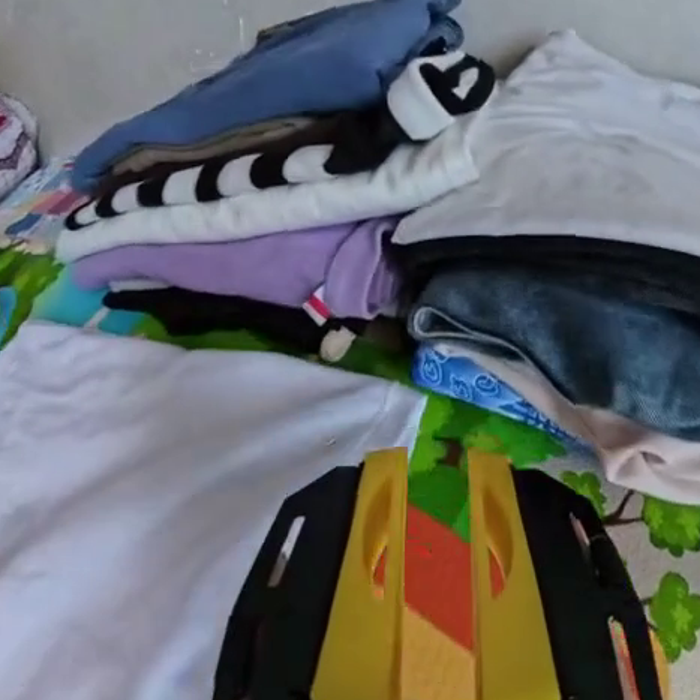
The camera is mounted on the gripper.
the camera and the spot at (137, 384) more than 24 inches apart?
no

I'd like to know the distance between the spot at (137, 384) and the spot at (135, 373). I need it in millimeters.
11 millimeters

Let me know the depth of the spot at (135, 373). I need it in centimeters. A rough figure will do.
32 centimeters

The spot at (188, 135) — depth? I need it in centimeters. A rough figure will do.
33 centimeters

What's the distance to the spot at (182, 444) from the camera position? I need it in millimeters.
271 millimeters

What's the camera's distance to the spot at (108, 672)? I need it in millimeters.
181 millimeters

